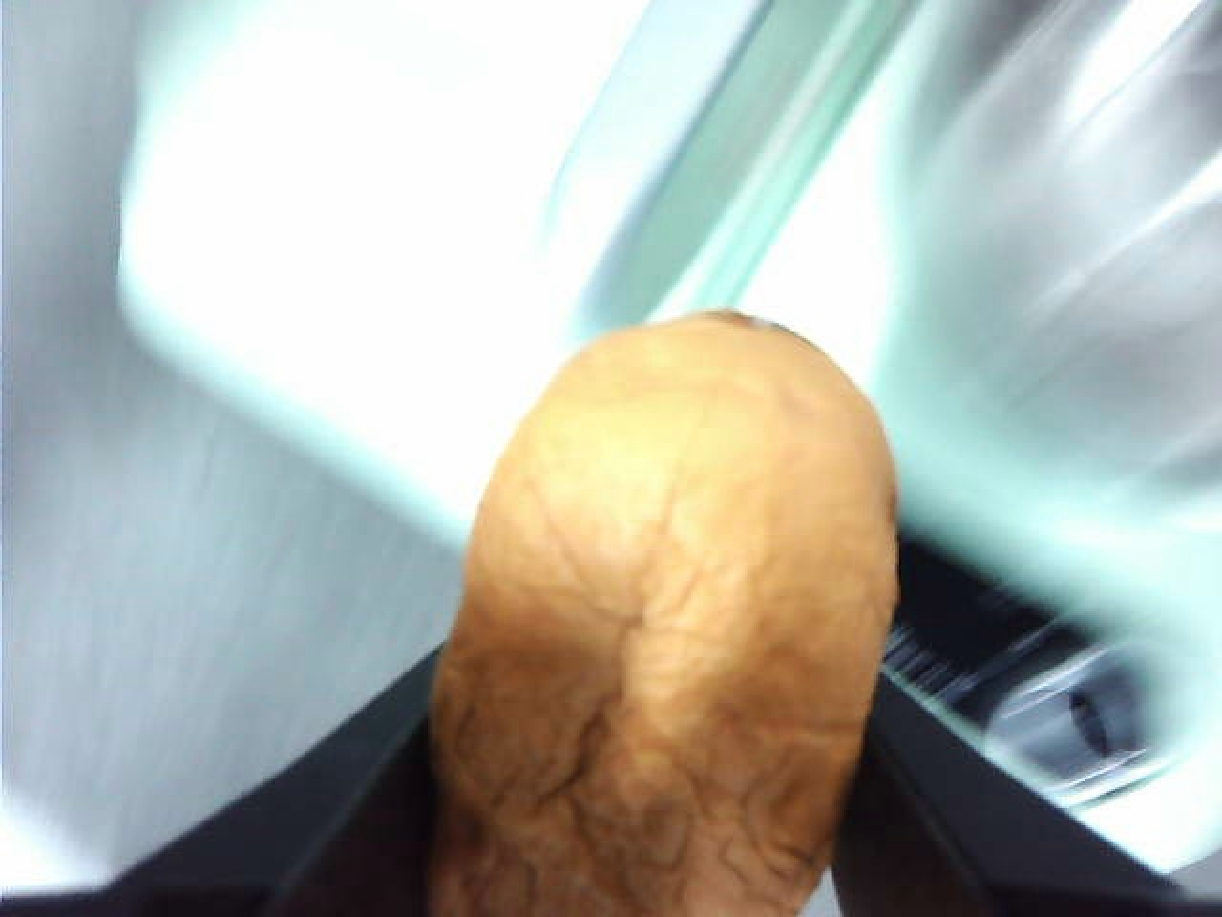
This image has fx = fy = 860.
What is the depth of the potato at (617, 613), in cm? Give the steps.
Actual span ≈ 4.3 cm
Edges: (460, 612), (891, 617)
Apparent span = √((891 − 460)² + (617 − 612)²) = 431 px
Depth = focal length × actual span / apparent span = 860 × 4.3 / 431 = 8.6 cm
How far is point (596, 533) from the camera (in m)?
0.079
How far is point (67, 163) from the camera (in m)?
0.343
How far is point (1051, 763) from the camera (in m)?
0.218
